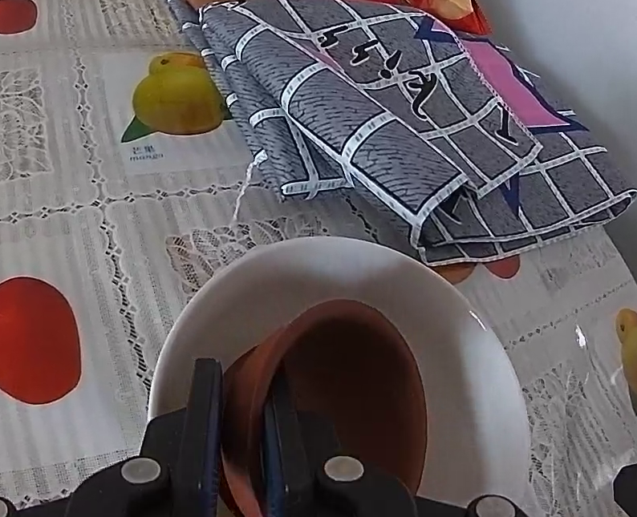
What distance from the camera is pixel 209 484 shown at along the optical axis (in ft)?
0.243

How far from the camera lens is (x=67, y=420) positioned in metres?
0.153

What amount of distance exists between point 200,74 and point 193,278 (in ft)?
0.439

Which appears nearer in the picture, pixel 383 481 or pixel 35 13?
pixel 383 481

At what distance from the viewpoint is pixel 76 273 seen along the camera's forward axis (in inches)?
7.25

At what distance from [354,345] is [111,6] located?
0.297 metres

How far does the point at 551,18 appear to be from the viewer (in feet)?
1.499

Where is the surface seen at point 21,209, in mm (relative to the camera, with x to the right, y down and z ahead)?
(-130, -22, 189)

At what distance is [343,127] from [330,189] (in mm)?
40

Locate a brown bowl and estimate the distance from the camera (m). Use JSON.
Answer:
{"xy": [350, 390], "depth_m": 0.137}

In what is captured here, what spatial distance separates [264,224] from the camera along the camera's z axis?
230 millimetres

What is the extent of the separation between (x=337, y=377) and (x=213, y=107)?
18.7cm

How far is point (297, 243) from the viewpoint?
0.515ft

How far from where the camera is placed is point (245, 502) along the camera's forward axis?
0.101 metres

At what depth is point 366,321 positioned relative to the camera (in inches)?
5.23

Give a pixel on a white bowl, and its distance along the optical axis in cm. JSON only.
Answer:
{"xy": [478, 334], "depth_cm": 16.9}

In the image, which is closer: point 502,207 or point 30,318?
point 30,318

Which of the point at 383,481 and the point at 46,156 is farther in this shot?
the point at 46,156

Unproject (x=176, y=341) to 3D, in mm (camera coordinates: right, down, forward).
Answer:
(-37, 22, 125)
